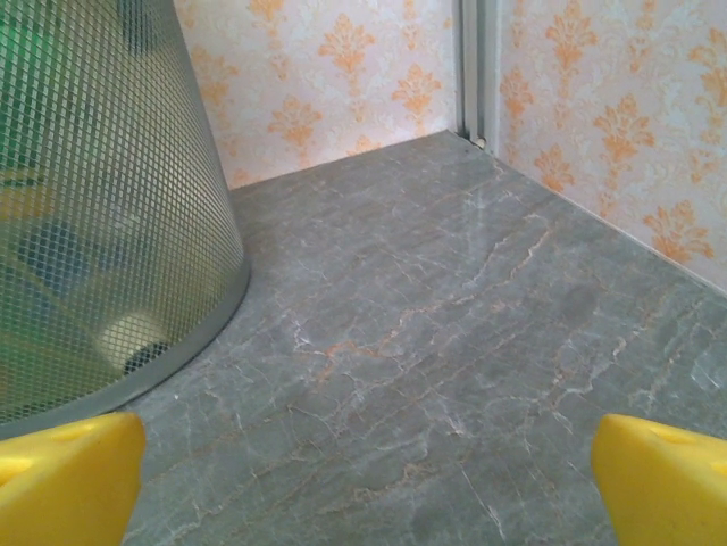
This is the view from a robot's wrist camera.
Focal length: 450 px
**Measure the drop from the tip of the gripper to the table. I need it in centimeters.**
Around 9.7 cm

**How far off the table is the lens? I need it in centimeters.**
Around 18.0 cm

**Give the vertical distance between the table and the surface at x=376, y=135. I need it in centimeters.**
Around 0.0 cm

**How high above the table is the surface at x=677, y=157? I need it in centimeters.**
Around 2.8 cm

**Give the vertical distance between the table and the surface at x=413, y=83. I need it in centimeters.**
Around 4.5 cm

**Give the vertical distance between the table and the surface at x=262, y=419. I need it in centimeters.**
Around 0.0 cm

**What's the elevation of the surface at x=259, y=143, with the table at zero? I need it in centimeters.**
Around 2.3 cm

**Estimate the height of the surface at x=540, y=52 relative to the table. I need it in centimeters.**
Around 7.7 cm

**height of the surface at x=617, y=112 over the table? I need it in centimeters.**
Around 4.5 cm

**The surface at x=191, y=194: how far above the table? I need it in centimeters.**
Around 8.6 cm

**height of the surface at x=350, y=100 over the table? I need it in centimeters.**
Around 4.3 cm

